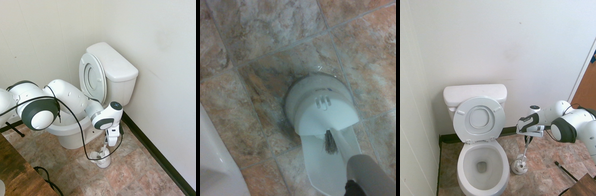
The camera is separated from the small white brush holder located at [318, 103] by 0.332 m.
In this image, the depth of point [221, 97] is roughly 0.511 m.
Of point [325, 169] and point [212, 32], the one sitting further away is point [212, 32].
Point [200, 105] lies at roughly 0.513 m from the camera.
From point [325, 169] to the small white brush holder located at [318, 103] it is 0.124 m.
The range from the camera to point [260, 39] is 0.493 m.
